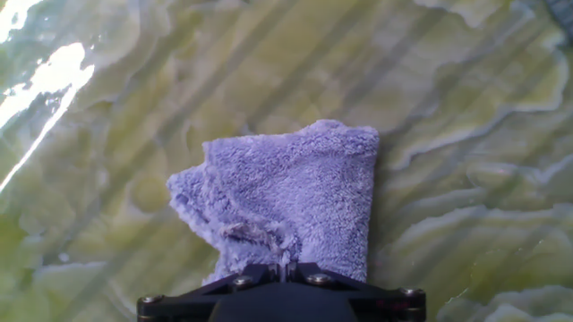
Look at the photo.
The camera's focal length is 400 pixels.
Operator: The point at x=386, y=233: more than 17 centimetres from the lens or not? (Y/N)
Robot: Y.
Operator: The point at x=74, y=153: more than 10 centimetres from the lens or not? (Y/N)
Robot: Y.
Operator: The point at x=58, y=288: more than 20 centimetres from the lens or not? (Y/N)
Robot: Y.
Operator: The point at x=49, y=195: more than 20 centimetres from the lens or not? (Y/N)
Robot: Y.
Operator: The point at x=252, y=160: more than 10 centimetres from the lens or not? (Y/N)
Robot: Y.
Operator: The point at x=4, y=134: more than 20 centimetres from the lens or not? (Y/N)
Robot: Y.
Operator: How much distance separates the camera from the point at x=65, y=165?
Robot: Roughly 29.6 centimetres.
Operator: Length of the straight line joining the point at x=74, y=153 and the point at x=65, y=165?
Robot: Roughly 1.1 centimetres.
